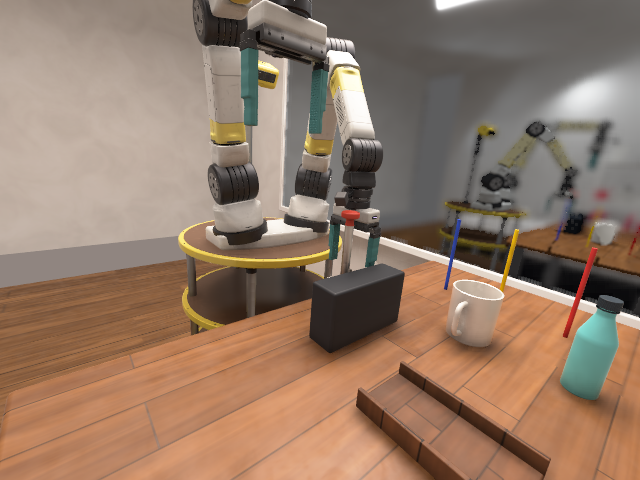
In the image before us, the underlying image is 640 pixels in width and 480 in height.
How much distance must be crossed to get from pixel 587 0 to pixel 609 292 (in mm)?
1051

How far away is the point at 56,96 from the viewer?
297.2cm

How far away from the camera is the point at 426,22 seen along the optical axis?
1.508 meters

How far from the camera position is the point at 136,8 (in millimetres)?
3187

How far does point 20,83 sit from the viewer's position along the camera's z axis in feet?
9.181

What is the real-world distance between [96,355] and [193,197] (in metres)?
2.691

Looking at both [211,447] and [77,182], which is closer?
[211,447]

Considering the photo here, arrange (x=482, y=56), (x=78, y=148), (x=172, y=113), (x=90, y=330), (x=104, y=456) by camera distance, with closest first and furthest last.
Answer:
(x=104, y=456)
(x=482, y=56)
(x=90, y=330)
(x=78, y=148)
(x=172, y=113)

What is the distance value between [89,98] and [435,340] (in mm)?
4024

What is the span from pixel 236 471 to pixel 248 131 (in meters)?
1.014

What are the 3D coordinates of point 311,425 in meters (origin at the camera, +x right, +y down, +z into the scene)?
(-0.012, 0.266, 0.427)

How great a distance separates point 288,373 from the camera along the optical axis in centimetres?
52.4

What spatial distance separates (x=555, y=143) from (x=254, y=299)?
1.284 metres

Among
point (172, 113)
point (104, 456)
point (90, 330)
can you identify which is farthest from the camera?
point (172, 113)

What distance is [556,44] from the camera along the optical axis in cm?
113.5

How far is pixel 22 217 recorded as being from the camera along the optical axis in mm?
3038

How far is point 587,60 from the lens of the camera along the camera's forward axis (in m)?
1.075

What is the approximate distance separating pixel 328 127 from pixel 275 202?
208.1cm

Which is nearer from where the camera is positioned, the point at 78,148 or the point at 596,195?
the point at 596,195

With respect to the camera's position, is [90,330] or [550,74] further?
[90,330]

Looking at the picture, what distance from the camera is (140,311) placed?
2.185 m

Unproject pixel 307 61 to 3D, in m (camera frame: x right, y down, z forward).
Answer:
(-0.020, -0.291, 0.487)

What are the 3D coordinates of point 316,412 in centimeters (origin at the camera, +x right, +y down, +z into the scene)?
(-0.5, 26.0, 44.9)
